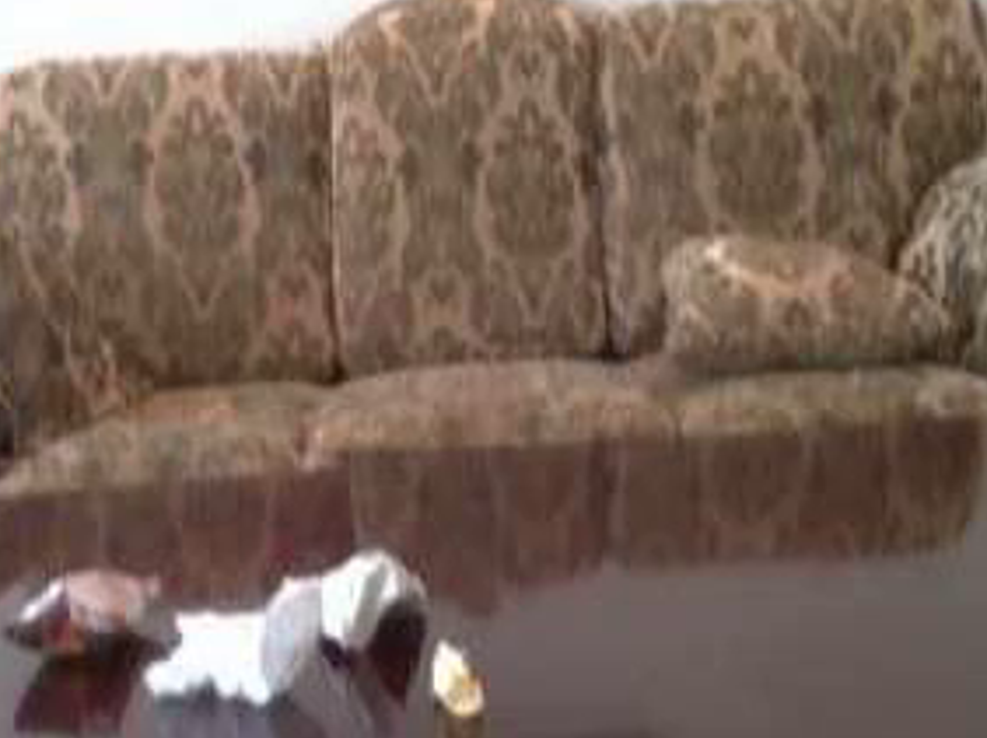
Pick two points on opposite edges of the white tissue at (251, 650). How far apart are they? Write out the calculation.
Physical size ~ 20.6 cm
Edge pixels: (147, 686), (422, 593)
Size in the image = sqrt((422 - 147)**2 + (686 - 593)**2) = 290 px
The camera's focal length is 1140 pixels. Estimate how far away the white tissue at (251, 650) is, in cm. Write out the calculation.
Distance = focal length * physical size / size in the image = 1140 * 20.6 / 290 = 81.0 cm
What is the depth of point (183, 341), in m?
2.252
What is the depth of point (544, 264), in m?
2.211
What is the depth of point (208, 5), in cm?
252.4
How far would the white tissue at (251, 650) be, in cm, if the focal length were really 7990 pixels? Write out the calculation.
Distance = focal length * physical size / size in the image = 7990 * 20.6 / 290 = 567.6 cm
